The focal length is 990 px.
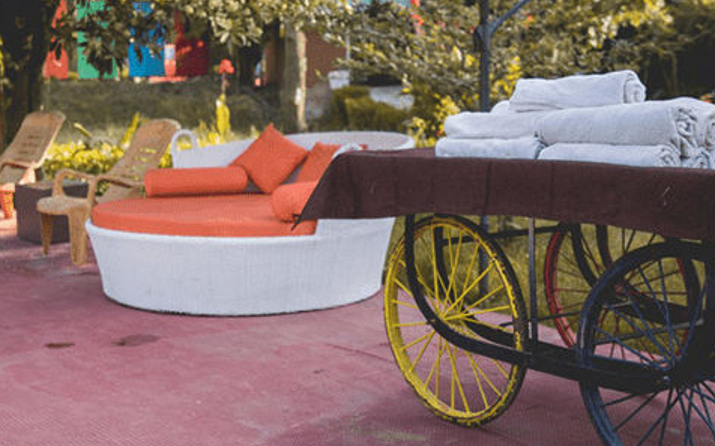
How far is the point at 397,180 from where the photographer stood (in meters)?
3.68

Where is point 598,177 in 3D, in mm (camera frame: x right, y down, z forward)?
(708, -134, 2966)

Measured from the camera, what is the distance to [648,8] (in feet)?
32.9

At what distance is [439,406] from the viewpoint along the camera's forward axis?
12.9 feet

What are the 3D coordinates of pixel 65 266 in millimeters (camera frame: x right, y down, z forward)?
(-2195, 328, 7385)

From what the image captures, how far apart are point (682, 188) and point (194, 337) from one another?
3174 millimetres

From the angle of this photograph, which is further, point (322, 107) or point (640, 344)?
point (322, 107)

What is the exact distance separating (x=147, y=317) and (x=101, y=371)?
44.9 inches

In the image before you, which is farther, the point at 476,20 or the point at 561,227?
the point at 476,20

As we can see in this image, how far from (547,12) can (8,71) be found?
552 centimetres

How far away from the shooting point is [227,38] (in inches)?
354

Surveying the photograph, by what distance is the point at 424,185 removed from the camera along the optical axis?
11.7 ft

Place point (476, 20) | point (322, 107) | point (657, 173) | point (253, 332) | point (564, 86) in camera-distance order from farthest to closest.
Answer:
point (322, 107) > point (476, 20) > point (253, 332) > point (564, 86) > point (657, 173)

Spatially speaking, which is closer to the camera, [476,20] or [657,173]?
[657,173]

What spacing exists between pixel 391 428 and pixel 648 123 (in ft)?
5.12

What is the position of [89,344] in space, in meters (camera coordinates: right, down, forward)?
(-1.39, 0.63, 5.14)

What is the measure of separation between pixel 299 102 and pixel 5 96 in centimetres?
616

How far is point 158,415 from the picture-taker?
4007 mm

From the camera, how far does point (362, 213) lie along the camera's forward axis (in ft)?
12.5

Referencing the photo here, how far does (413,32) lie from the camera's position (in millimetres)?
10546

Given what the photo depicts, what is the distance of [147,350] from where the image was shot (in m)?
5.01

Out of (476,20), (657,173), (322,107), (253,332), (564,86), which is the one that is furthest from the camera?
(322,107)

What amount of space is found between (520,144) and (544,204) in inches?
14.1
